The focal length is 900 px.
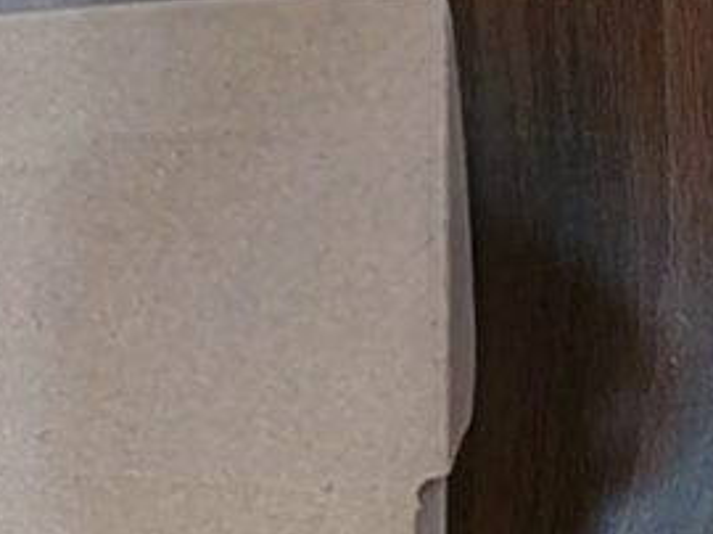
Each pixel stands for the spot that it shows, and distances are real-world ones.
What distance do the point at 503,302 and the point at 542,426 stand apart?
0.026 metres

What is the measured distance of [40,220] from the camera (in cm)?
10.9

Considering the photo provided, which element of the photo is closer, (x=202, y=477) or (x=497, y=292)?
(x=202, y=477)

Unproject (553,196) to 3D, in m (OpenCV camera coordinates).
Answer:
(0.038, -0.013, 0.172)

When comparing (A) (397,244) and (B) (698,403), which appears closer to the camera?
(A) (397,244)

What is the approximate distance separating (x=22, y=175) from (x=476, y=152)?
92mm

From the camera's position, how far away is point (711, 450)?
0.552ft

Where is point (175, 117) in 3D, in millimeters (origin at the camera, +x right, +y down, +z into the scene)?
(-23, -18, 109)

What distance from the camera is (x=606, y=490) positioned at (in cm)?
17.0

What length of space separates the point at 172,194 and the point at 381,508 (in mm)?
45

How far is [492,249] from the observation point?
172 millimetres

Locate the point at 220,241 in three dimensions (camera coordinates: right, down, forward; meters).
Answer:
(-0.016, -0.003, 0.108)

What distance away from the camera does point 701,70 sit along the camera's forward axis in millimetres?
171

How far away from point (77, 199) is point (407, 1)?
0.048 metres

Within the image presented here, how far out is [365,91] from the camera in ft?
0.352

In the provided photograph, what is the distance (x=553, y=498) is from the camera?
0.170m

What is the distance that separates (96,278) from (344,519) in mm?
42

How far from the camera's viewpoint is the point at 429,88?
0.107 meters

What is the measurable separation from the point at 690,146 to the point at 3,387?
134 mm

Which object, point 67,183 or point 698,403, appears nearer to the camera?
point 67,183

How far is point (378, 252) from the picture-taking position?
10.6 cm
